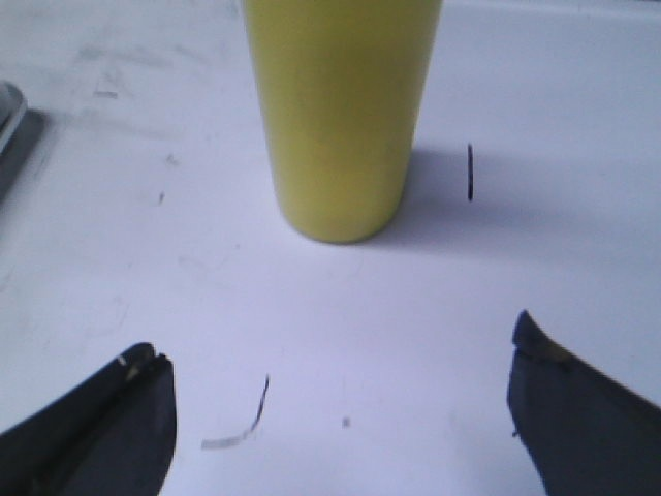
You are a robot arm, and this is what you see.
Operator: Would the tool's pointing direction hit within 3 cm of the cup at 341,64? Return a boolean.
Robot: False
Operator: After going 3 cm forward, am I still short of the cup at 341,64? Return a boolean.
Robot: True
